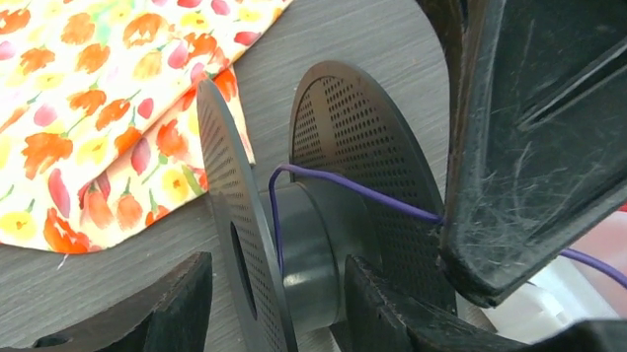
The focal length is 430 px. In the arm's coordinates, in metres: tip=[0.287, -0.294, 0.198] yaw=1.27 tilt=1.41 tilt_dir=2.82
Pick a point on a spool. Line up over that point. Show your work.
Spool: pixel (352, 139)
Spot straight below the gripper: (276, 266)
Gap right in the picture ≈ 0.037 m
Gap up in the picture ≈ 0.073 m
Picture right, in the arm's axes = (cos(yaw), sin(yaw)) = (cos(1.27), sin(1.27)) = (0.296, 0.955)
Picture up, in the arm's axes = (-sin(yaw), cos(yaw)) = (-0.955, 0.296)
Move = gap right × picture right + gap up × picture up = 0.037 × (0.296, 0.955) + 0.073 × (-0.955, 0.296) = (-0.059, 0.057) m
New position = tip + move = (0.287, -0.294) + (-0.059, 0.057) = (0.228, -0.237) m
Distance to move = √((-0.059)² + 0.057²) = 0.082 m
Already lined up (within 0.02 m)? 0.082 ≥ 0.02, so no
